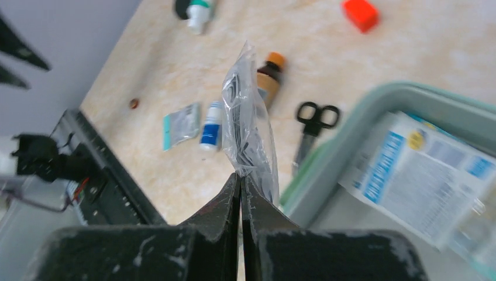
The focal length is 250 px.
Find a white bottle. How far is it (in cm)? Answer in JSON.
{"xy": [199, 11], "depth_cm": 52.1}
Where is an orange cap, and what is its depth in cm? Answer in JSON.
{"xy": [276, 58], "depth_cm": 38.2}
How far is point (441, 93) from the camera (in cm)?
21.3
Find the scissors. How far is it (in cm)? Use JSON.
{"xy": [314, 124], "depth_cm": 35.1}
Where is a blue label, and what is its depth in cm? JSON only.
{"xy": [388, 157], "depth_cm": 25.3}
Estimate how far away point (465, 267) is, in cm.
23.4
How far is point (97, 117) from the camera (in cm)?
68.9
